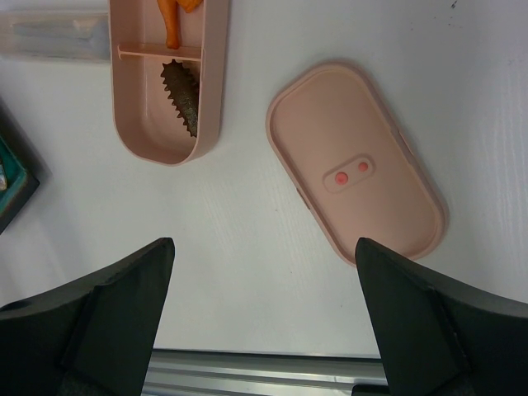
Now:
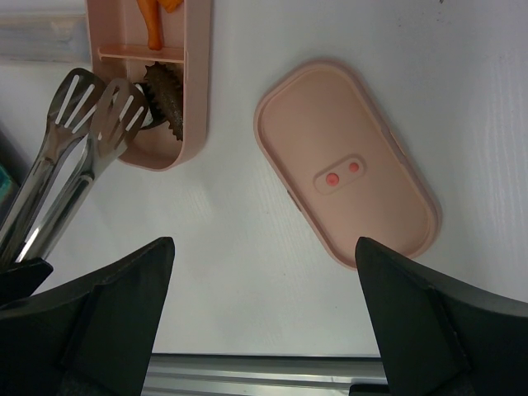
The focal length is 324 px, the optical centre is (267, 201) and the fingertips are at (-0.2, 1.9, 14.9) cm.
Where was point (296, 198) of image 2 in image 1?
[305, 196]
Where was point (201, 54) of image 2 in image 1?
[218, 53]
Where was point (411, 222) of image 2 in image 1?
[418, 222]
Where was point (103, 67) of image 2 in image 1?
[122, 64]
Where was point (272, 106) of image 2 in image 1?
[284, 105]
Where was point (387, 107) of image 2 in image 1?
[397, 108]
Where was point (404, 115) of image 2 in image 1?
[414, 116]
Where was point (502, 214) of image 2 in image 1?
[509, 217]
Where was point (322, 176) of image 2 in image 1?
[331, 174]
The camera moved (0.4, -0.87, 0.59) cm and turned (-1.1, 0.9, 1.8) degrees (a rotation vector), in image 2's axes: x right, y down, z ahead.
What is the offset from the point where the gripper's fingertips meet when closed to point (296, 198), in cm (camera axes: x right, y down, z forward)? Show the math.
Match in image 1: (305, 196)
Lens distortion: small
Corrected for the turn = (305, 196) rotated by (1.1, -0.9, -1.8) degrees = (300, 189)
Shift in y = 189 - 198 = -9 px, too small to triangulate
Depth by eye ~ 29.5 cm
Right of the camera = (x - centre x) * depth / focal length = (296 - 267) * 29.5 / 324 = 2.6 cm
Down from the camera = (y - centre y) * depth / focal length = (198 - 201) * 29.5 / 324 = -0.3 cm
Offset = (right, down, depth) - fingertips = (2.6, -0.3, 29.5) - (-0.2, 1.9, 14.9) = (2.8, -2.2, 14.6) cm
Is that point where the fingertips would close? no
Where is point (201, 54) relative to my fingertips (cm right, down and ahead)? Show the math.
Match in image 1: (218, 53)
Lens distortion: small
Corrected for the turn = (218, 53) rotated by (1.1, -0.9, -1.8) degrees = (208, 47)
Shift in x = 208 - 201 = 7 px, too small to triangulate
Depth by eye ~ 26.7 cm
Right of the camera ~ -5.5 cm
Down from the camera ~ -12.3 cm
Offset = (right, down, depth) - fingertips = (-5.5, -12.3, 26.7) - (-0.2, 1.9, 14.9) = (-5.3, -14.2, 11.8) cm
Is that point where the fingertips would close? no
